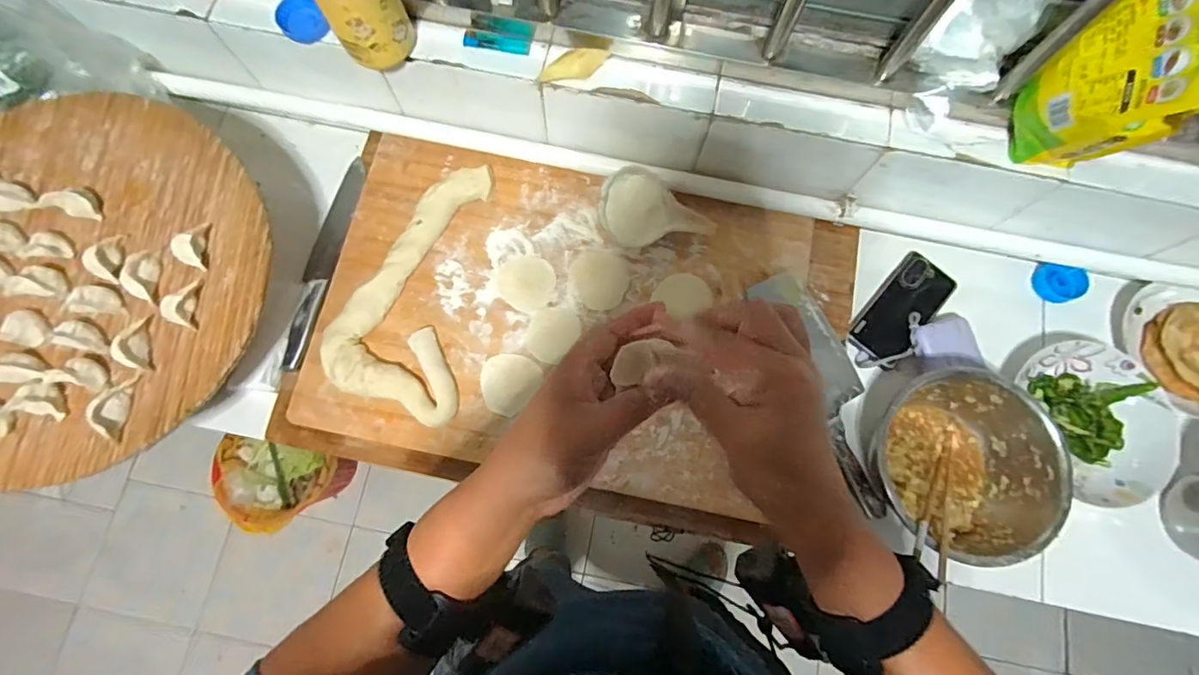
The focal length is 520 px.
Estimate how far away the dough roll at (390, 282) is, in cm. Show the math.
Opposite edges: (464, 167), (424, 426)
True size ≈ 32.5 cm
Size in the image = √((464 - 424)² + (426 - 167)²) = 262 px
Distance = focal length · true size / size in the image = 520 · 32.5 / 262 = 64.5 cm
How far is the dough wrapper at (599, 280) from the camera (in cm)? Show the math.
Opposite edges: (600, 248), (600, 312)
True size ≈ 8.4 cm
Size in the image = 312 - 248 = 64 px
Distance = focal length · true size / size in the image = 520 · 8.4 / 64 = 68.2 cm
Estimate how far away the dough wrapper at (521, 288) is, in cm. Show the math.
Opposite edges: (493, 280), (556, 280)
True size ≈ 8.3 cm
Size in the image = 556 - 493 = 63 px
Distance = focal length · true size / size in the image = 520 · 8.3 / 63 = 68.5 cm
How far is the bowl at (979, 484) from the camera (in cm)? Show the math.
Opposite edges: (872, 465), (1072, 465)
True size ≈ 23.7 cm
Size in the image = 1072 - 872 = 200 px
Distance = focal length · true size / size in the image = 520 · 23.7 / 200 = 61.6 cm
